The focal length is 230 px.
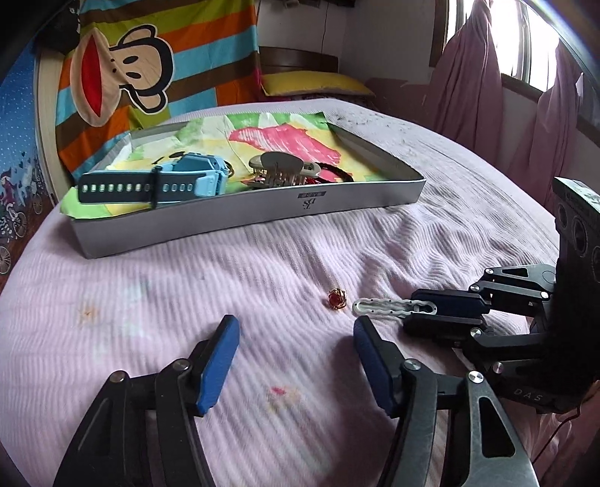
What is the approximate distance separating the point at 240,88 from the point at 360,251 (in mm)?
1377

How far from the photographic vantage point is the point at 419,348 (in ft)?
0.391

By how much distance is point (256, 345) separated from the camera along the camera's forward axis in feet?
0.352

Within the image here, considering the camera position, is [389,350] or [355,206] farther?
[355,206]

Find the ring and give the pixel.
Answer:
(336, 299)

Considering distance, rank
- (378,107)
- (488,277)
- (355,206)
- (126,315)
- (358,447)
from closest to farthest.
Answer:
(358,447) < (126,315) < (488,277) < (355,206) < (378,107)

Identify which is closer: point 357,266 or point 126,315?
point 126,315

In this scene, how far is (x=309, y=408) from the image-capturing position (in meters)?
0.084

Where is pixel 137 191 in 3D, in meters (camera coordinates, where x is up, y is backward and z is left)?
(0.039, -0.103, 0.090)

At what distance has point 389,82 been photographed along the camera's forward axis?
1.032 metres

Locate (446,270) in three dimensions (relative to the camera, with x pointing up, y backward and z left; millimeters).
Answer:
(-8, -165, -127)

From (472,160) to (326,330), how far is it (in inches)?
18.34

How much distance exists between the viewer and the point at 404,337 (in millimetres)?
126

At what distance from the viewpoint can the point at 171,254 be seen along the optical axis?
5.48 inches

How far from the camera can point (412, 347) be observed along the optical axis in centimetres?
12.0

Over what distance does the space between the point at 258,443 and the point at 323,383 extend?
1.61 inches

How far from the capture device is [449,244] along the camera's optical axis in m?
0.187

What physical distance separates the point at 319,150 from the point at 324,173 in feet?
0.281
